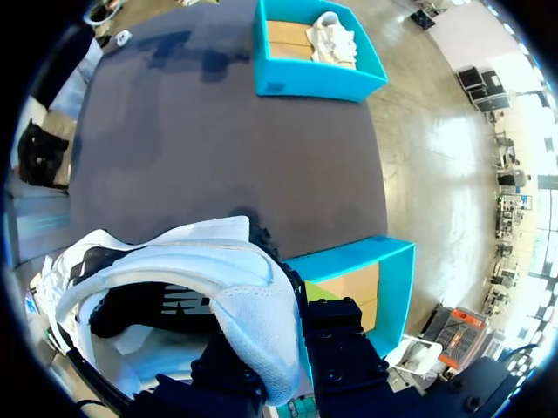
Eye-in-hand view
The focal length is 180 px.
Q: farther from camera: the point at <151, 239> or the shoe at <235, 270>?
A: That's the point at <151, 239>.
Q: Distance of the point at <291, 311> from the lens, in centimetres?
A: Approximately 8.0cm.
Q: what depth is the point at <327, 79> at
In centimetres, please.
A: Close to 33.1cm.
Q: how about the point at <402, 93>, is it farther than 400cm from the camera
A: nope
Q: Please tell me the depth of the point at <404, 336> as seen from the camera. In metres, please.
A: Close to 1.234m.
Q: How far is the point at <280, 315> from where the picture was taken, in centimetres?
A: Somewhere near 7.3cm.
